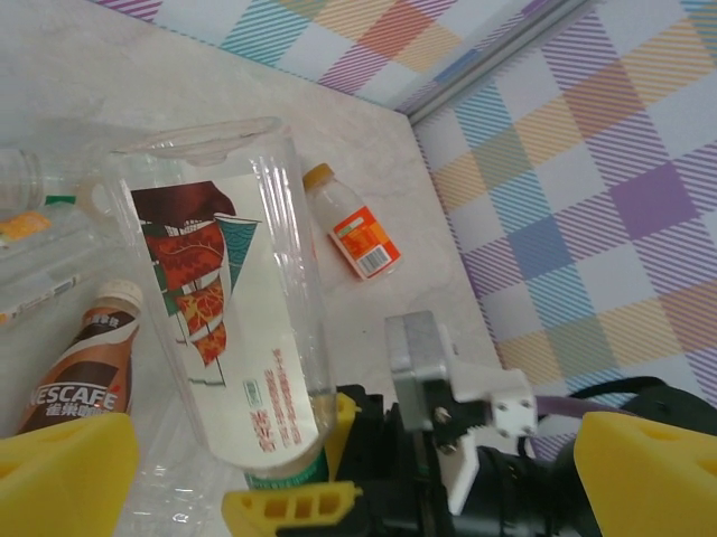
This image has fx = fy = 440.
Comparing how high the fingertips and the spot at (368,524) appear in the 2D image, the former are higher.
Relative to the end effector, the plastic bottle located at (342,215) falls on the left.
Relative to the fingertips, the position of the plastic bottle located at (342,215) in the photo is higher.
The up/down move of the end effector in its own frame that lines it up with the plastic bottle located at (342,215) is 10.1 cm down.
